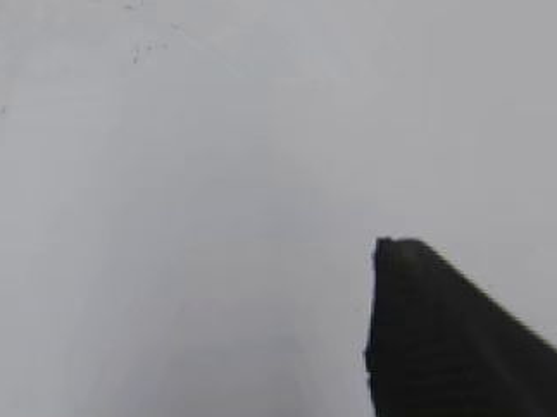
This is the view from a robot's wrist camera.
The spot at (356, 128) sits 0.45 meters from the camera.
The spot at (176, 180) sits 0.42 meters from the camera.
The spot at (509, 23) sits 0.51 meters from the camera.
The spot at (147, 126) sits 0.43 meters from the camera.
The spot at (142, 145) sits 0.43 meters from the camera.
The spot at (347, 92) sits 0.46 meters from the camera.
